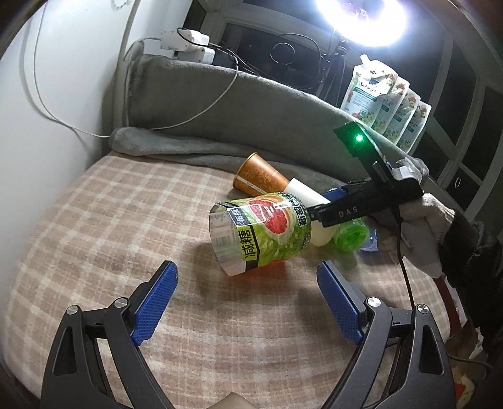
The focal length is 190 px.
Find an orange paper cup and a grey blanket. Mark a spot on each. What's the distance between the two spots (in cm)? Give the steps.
Orange paper cup: pixel (255, 178), depth ≈ 30.0 cm
Grey blanket: pixel (289, 125), depth ≈ 35.9 cm
Gap across the image ≈ 13.9 cm
Depth gap = 35.9 − 30.0 = 5.9 cm
Total distance = √(gap across the image² + depth gap²) = √(13.9² + 5.9²) = 15.1 cm
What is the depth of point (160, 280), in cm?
8.9
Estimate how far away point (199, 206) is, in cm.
27.8
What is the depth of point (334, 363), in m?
0.15
